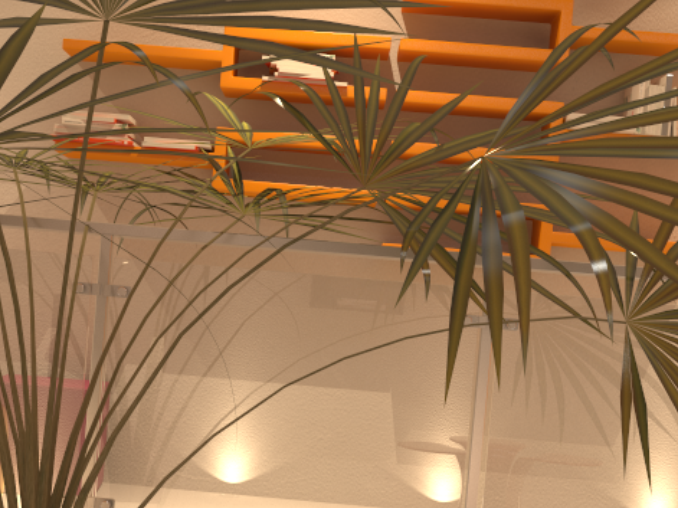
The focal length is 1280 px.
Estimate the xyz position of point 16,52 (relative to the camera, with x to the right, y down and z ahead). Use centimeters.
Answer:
(-31, -20, 125)

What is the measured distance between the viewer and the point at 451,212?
6.16 feet

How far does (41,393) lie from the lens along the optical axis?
10.7 feet

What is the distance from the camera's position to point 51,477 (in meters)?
2.76

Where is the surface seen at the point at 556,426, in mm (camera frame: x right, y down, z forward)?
(556, 443, 3274)

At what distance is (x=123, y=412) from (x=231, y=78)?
163 cm

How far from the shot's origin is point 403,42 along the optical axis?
453 cm

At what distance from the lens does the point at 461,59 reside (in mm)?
4618

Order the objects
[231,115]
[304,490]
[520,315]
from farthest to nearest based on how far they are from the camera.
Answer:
[231,115], [304,490], [520,315]

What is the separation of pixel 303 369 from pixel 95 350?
21.4 inches

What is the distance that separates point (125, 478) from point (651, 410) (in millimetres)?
1362

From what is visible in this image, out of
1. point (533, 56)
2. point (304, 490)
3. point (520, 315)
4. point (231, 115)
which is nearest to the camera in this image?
point (520, 315)

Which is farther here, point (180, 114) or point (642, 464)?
point (180, 114)

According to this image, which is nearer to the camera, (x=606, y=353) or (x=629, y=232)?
(x=629, y=232)

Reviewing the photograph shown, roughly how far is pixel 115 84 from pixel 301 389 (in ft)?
6.24

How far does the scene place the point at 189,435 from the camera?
10.7 ft

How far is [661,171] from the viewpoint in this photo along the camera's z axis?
4.74 meters

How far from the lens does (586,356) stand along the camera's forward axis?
3.28 metres

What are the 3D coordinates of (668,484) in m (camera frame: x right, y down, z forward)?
(0.84, 0.59, 3.27)

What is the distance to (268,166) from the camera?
15.5ft

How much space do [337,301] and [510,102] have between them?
59.8 inches

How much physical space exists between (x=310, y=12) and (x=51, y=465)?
2.45 m

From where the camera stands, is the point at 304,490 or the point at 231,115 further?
the point at 231,115
